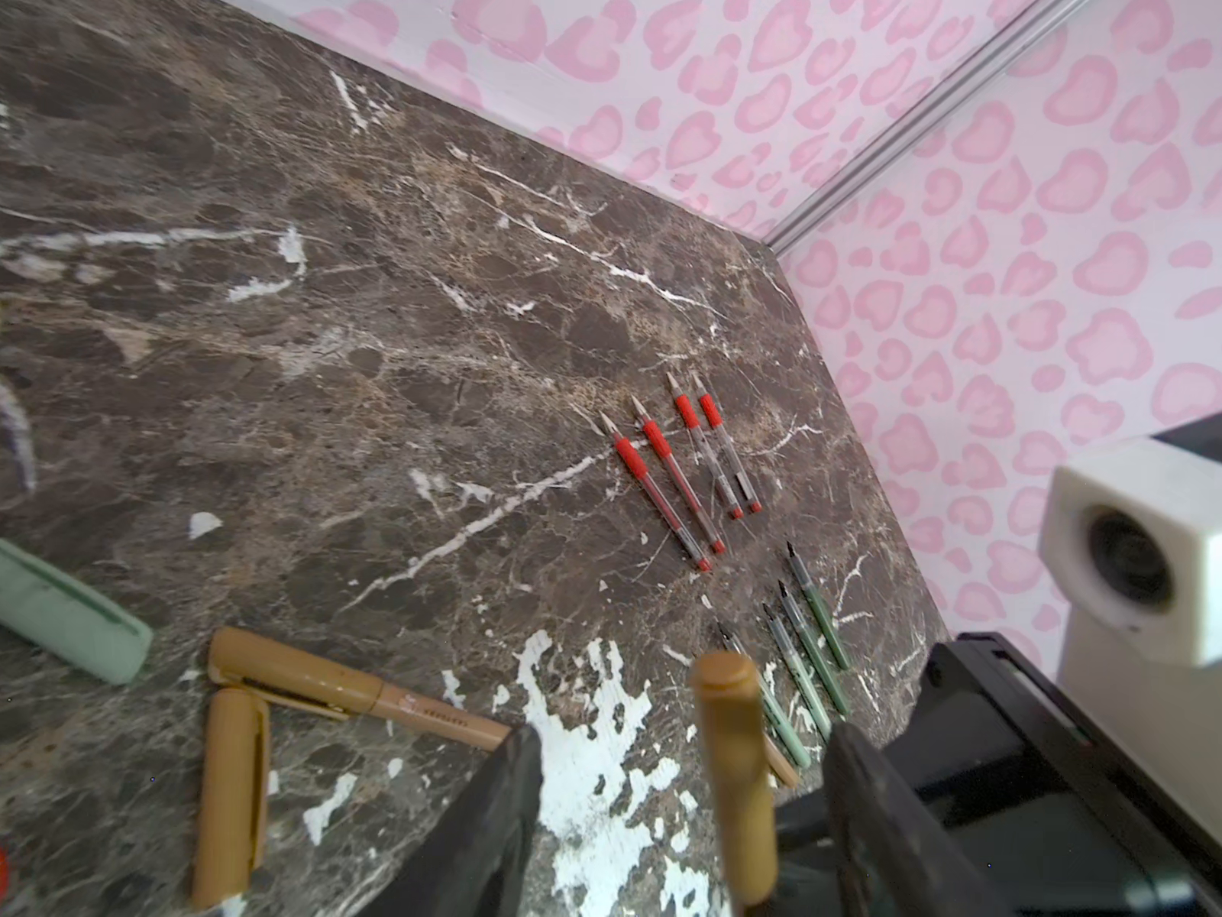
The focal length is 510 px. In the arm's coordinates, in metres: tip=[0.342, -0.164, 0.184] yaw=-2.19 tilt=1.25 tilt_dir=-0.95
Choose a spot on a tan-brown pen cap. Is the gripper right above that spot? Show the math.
Tan-brown pen cap: pixel (235, 762)
Spot straight below the gripper: (685, 747)
Offset right in the picture ≈ -0.046 m
Offset up in the picture ≈ 0.011 m, after correcting for the viewing angle (in raw pixels, the point is below the landing spot)
Picture right, in the arm's axes = (cos(yaw), sin(yaw)) = (cos(-2.19), sin(-2.19)) = (-0.580, -0.814)
Picture up, in the arm's axes = (-sin(yaw), cos(yaw)) = (0.814, -0.580)
Move = offset right * picture right + offset up * picture up = -0.046 * (-0.580, -0.814) + 0.011 * (0.814, -0.580) = (0.036, 0.031) m
Goal = tip + move = (0.342, -0.164) + (0.036, 0.031) = (0.378, -0.133) m
Length of the move = sqrt(0.036^2 + 0.031^2) = 0.048 m
Lined up (within 0.02 m)? 0.048 >= 0.02, so no
